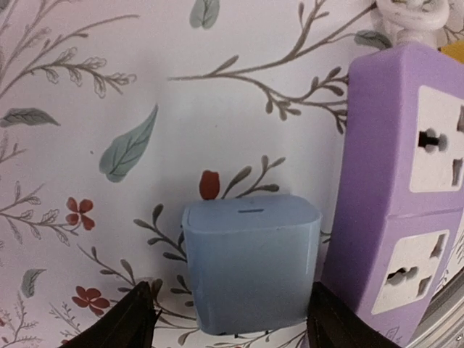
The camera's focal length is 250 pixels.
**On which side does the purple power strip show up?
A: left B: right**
B: right

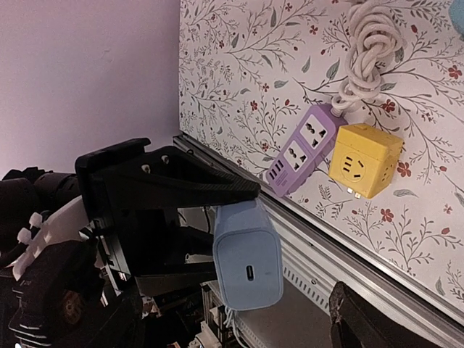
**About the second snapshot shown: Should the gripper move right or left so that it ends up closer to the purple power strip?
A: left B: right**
B: right

